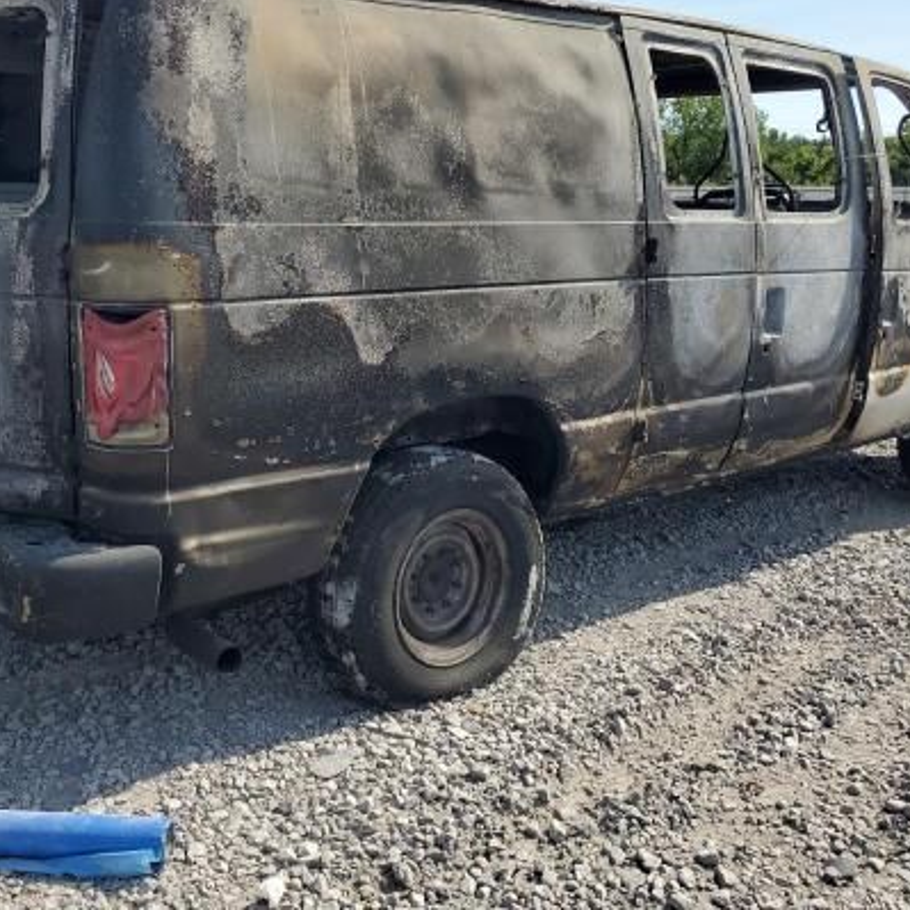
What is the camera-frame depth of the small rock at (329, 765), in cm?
343.9
